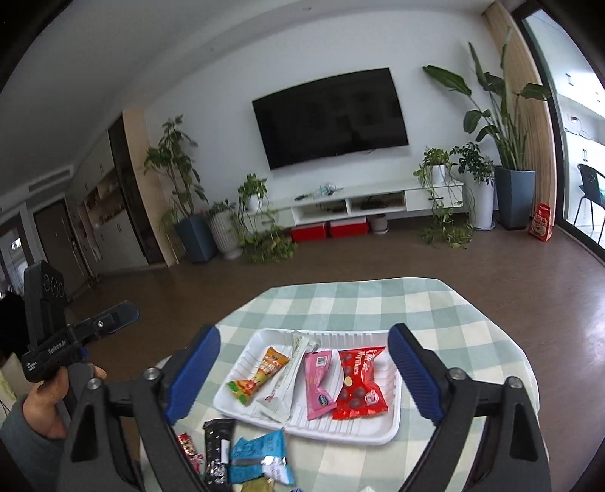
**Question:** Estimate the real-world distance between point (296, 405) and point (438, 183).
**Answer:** approx 6.3 feet

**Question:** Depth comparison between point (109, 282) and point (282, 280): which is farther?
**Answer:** Point (109, 282) is deeper.

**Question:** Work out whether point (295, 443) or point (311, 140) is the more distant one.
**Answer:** Point (311, 140) is further away.

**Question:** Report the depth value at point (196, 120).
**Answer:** I'd say 6.8 feet.

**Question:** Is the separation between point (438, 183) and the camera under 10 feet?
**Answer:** yes

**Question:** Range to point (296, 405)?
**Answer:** About 1.0 feet.

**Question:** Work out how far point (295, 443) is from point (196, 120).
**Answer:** They're about 9.5 feet apart.

